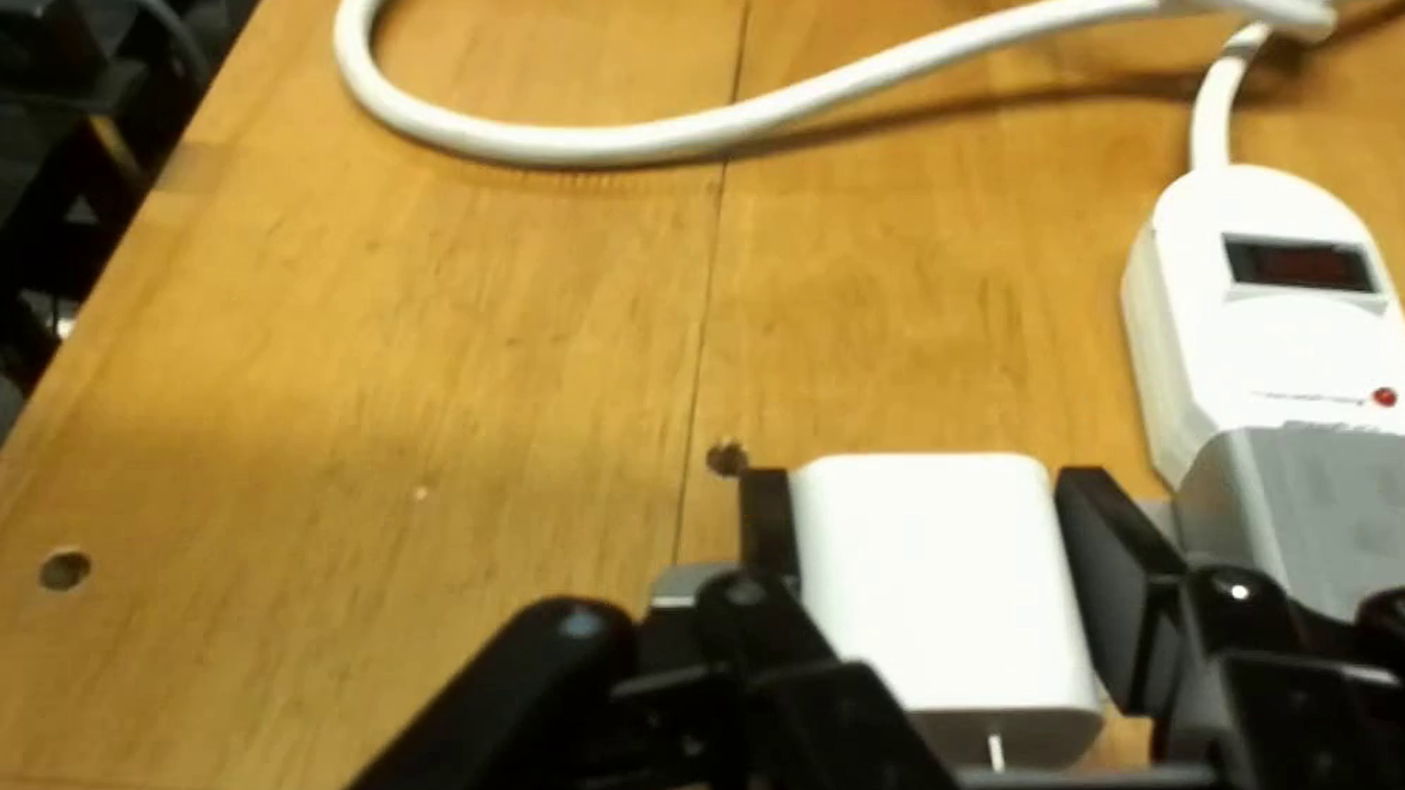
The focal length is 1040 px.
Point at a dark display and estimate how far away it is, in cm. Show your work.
Location: (1278, 264)
Endpoints: (1229, 259), (1368, 269)
Apparent size = sqrt((1368 - 1229)^2 + (269 - 259)^2) = 139 px
Physical size: about 3.0 cm
Depth = focal length * physical size / apparent size = 1040 * 3.0 / 139 = 22.4 cm
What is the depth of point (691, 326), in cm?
24.3
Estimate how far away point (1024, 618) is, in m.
0.14
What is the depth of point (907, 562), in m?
0.14
